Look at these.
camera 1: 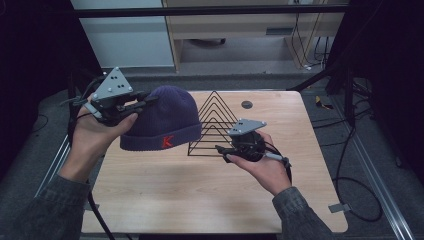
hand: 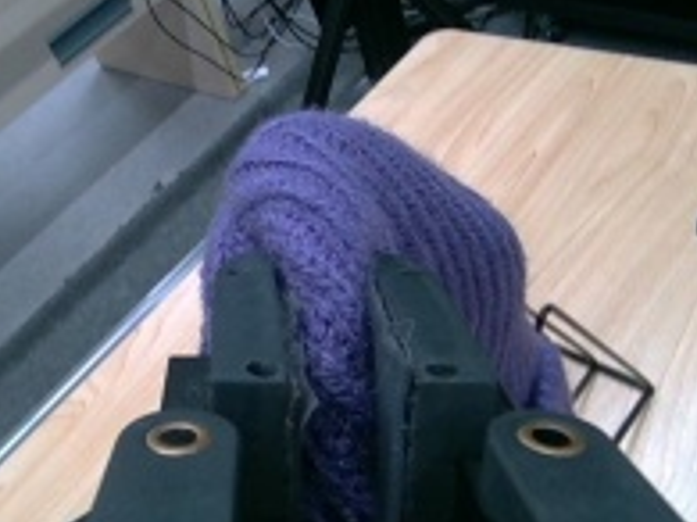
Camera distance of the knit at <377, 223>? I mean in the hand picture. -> 11.8cm
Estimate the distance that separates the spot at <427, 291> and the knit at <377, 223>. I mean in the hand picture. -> 2.4cm
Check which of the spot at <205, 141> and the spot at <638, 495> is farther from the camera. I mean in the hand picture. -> the spot at <205, 141>
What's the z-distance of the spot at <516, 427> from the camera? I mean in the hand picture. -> 7.6cm
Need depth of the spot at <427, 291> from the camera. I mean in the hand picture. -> 9.6cm
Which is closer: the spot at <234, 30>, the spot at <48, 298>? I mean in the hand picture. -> the spot at <48, 298>
